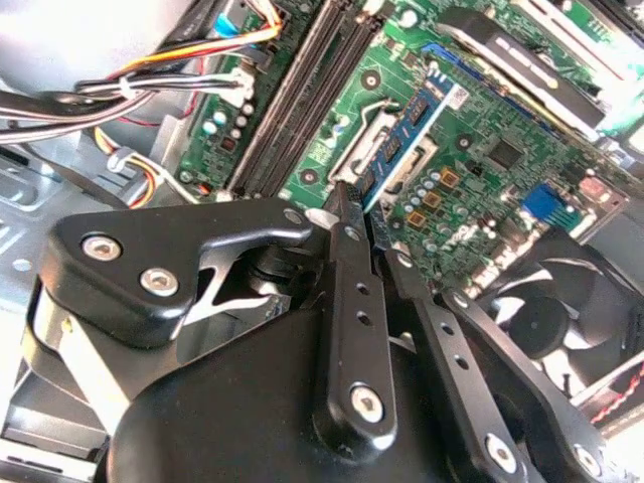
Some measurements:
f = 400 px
Depth estimate for the green motherboard at 483,151, please. Measure in mm. ~268 mm
Which one is closer to the lens, point 242,125 or point 170,316, in this image? point 170,316
which one closer to camera, point 16,334 or point 600,106? point 16,334
Between point 115,218 and point 640,326, which is nearer the lens? point 115,218
